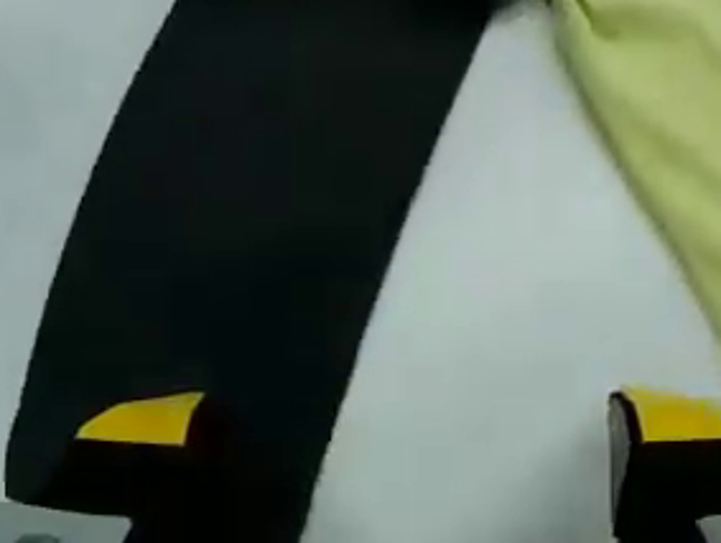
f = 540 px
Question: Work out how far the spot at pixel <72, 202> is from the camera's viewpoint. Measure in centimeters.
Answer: 16.0

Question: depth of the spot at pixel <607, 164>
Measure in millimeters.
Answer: 155

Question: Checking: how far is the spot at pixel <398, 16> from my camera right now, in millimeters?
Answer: 177

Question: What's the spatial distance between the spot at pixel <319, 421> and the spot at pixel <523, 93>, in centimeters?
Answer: 12.1

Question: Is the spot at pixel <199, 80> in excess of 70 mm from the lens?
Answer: yep

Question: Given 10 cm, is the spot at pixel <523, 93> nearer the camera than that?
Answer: nope

